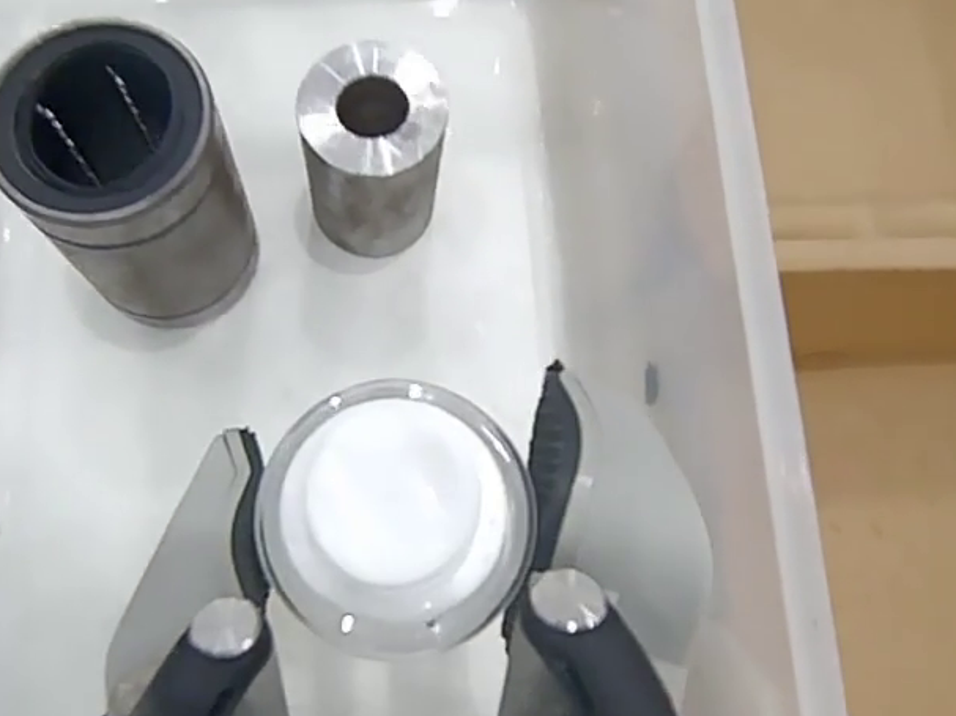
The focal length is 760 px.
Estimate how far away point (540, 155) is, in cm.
24.2
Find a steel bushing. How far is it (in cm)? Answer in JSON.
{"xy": [369, 162], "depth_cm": 18.5}
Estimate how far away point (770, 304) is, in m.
0.13
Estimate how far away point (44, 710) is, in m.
0.21
